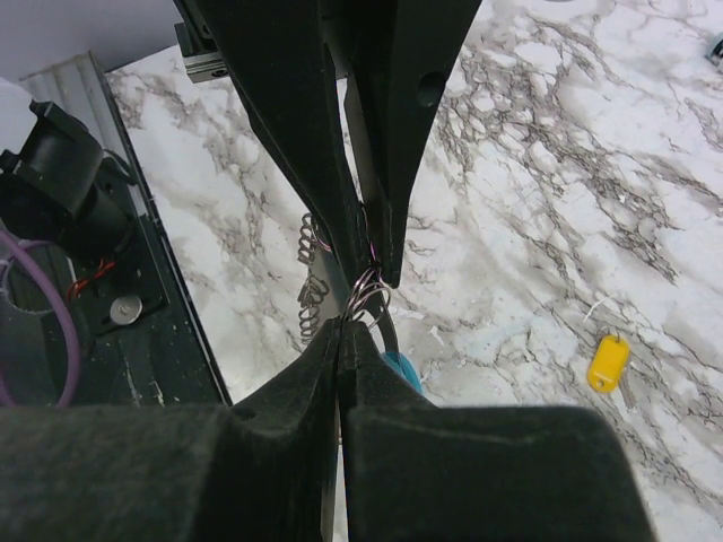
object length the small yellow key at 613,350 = 47 millimetres
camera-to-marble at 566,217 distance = 412 millimetres
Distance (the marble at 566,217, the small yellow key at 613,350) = 129 millimetres
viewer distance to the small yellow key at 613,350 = 352 millimetres
